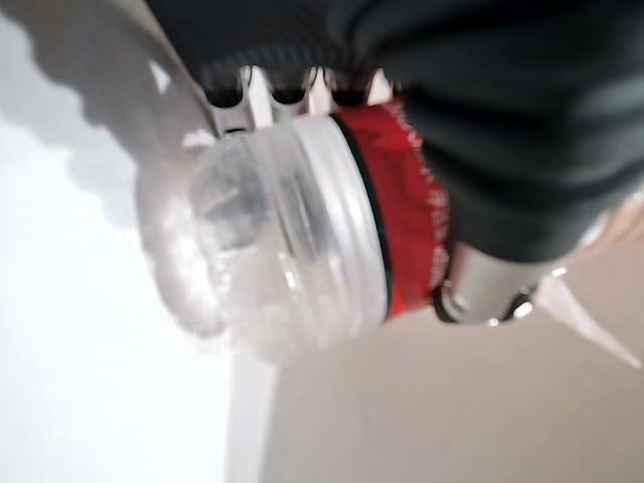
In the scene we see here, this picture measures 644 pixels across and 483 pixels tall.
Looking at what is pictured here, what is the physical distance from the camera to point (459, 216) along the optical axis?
2.73 inches

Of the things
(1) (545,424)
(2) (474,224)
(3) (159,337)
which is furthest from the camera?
(1) (545,424)

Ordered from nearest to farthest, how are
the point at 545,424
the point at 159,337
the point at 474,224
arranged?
1. the point at 474,224
2. the point at 159,337
3. the point at 545,424

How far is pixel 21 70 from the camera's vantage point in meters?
0.068

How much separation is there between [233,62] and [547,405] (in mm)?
251

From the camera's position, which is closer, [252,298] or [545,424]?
[252,298]

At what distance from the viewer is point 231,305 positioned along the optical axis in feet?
0.277

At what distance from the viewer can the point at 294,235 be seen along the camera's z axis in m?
0.079

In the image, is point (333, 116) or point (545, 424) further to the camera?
point (545, 424)

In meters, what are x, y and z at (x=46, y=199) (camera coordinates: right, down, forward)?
(-0.064, -0.014, 0.072)

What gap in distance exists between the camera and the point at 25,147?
0.223 ft

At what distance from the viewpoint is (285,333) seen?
8.8 cm

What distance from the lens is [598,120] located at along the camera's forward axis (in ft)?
0.144

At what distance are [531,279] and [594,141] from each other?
1.45 inches

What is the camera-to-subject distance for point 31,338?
0.066 meters

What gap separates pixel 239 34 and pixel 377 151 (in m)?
0.041

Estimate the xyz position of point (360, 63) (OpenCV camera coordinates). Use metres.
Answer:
(0.006, -0.038, 0.062)

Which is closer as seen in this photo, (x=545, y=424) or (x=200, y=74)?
(x=200, y=74)

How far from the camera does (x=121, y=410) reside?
0.085m

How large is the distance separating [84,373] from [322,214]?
70 mm

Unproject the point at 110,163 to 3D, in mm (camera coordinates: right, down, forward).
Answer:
(-61, -27, 88)

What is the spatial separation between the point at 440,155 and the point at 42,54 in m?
0.093
